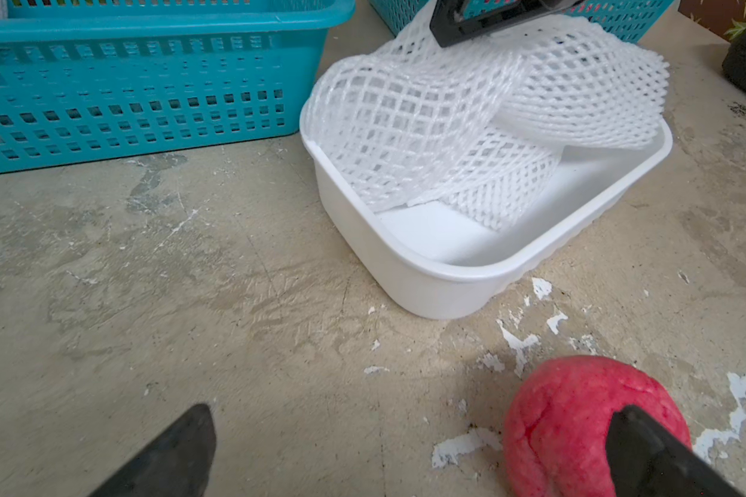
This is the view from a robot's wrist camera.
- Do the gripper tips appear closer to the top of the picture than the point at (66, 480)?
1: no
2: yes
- 2
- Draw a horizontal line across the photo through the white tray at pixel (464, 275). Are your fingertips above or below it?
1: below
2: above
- 1
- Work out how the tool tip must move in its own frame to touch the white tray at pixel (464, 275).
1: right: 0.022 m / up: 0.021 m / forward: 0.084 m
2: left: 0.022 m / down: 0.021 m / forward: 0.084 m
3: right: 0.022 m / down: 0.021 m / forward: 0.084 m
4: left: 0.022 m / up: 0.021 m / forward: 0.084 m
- 3
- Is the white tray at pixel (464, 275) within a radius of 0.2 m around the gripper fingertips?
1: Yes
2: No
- 1
